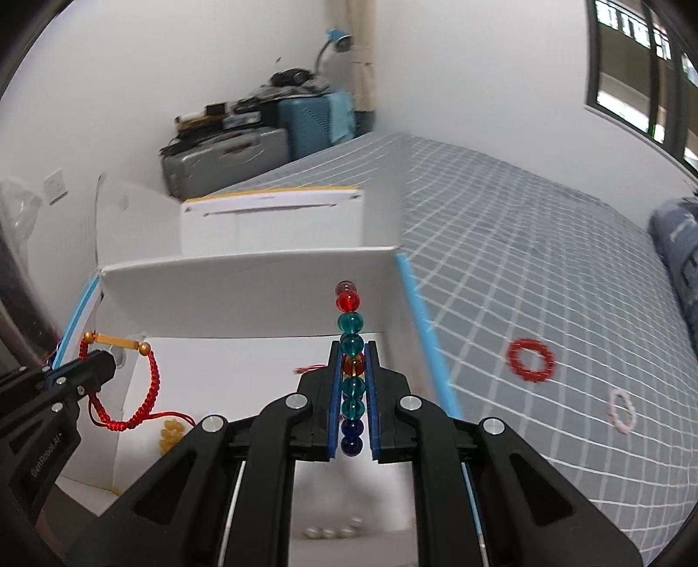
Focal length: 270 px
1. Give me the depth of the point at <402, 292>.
Looks like 21.7 cm.
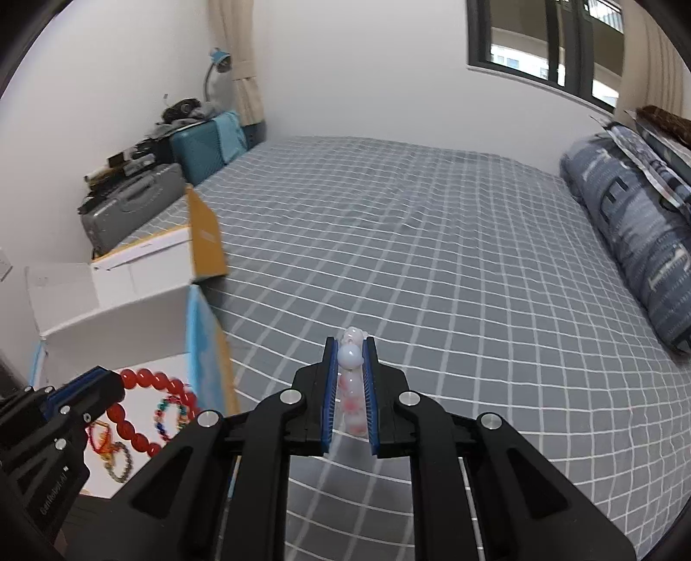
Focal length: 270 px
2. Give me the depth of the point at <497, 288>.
Looks like 44.6 cm.
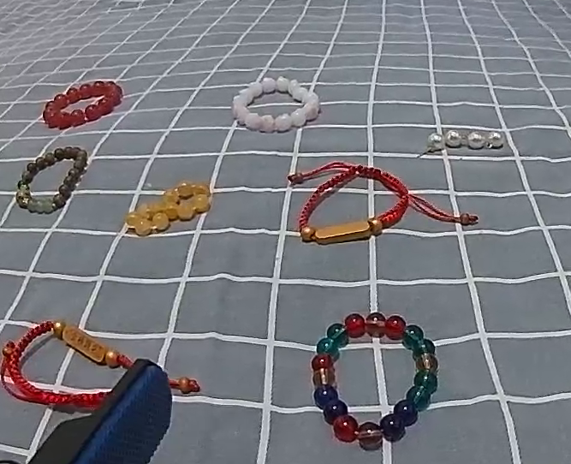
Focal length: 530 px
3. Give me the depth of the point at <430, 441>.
Looks like 19.0 cm.
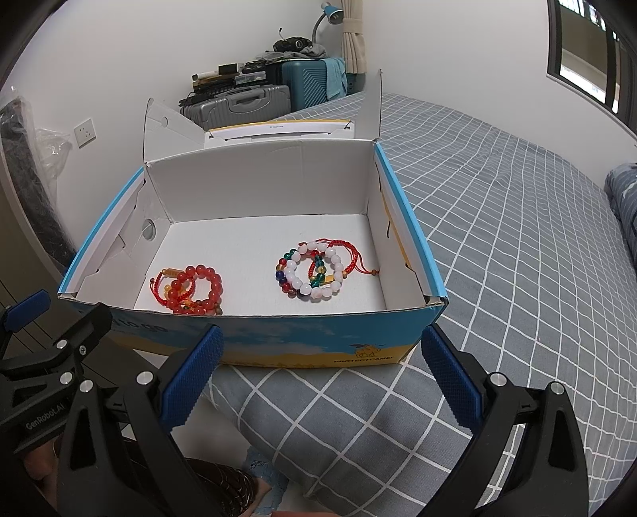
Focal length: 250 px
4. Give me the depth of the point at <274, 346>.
Looks like 16.8 cm.
